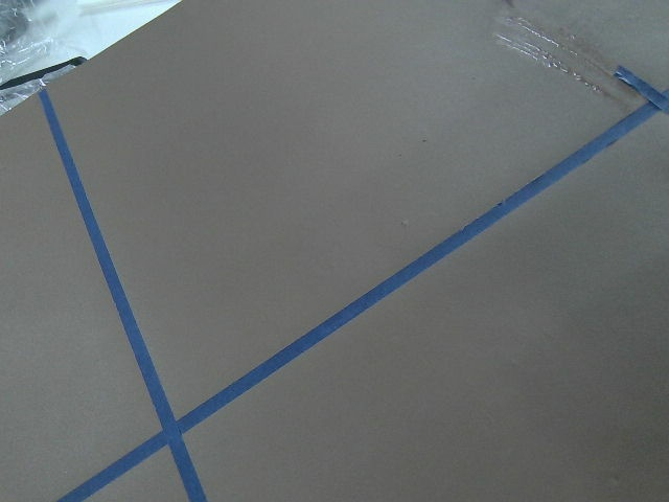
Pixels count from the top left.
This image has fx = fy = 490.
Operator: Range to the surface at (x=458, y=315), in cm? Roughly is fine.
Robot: 31 cm
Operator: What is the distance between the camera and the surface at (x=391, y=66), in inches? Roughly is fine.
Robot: 16 in
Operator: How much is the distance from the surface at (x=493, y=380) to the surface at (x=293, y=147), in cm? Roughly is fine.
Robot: 23 cm
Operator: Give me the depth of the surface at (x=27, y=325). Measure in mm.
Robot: 387 mm
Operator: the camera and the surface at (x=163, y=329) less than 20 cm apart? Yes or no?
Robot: no
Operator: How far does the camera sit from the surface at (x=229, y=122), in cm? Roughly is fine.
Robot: 43 cm
